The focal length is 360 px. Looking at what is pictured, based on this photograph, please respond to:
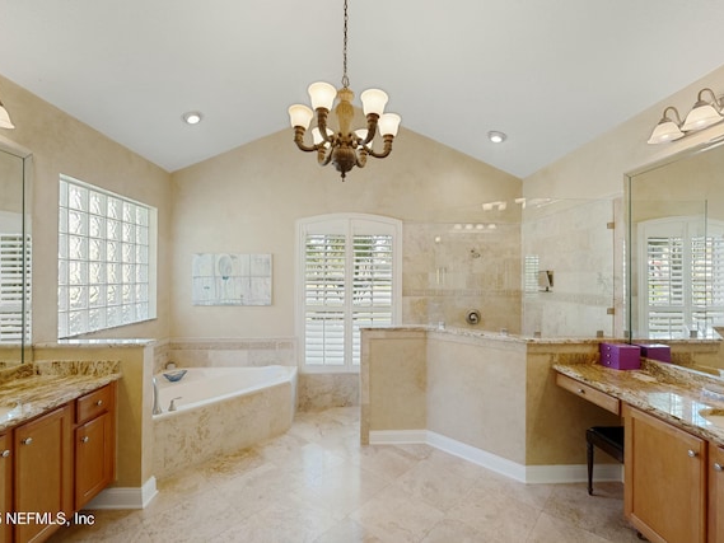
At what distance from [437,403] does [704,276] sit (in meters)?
2.03

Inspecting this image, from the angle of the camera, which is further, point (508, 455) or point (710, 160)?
point (508, 455)

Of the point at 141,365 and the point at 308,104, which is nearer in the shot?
the point at 141,365

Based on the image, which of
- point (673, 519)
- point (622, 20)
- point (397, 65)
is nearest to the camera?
point (673, 519)

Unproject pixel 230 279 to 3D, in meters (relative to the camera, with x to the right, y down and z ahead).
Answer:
(-1.51, 0.09, 4.13)

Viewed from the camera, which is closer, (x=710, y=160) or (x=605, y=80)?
(x=710, y=160)

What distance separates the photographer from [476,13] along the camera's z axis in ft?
7.43

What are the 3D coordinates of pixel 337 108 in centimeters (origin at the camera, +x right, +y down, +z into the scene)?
(-14, -97, 212)

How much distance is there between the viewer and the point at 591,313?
10.1 ft

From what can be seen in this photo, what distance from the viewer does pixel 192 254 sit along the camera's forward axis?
13.5 feet

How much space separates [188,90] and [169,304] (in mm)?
2354

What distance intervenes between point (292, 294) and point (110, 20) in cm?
278

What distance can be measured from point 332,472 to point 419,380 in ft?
3.36

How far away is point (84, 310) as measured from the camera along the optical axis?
10.3 ft

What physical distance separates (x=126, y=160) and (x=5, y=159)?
1225 mm

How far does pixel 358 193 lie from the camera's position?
4184mm

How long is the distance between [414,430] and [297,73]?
3.30 m

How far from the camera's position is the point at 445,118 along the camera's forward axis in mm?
3639

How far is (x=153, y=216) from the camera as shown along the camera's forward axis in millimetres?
3924

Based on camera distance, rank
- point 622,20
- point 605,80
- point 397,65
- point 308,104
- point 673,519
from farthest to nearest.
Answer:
point 308,104, point 397,65, point 605,80, point 622,20, point 673,519

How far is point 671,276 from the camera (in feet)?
7.91

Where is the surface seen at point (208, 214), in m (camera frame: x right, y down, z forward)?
(-1.78, -0.66, 4.12)

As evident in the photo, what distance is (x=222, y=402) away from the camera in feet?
9.65
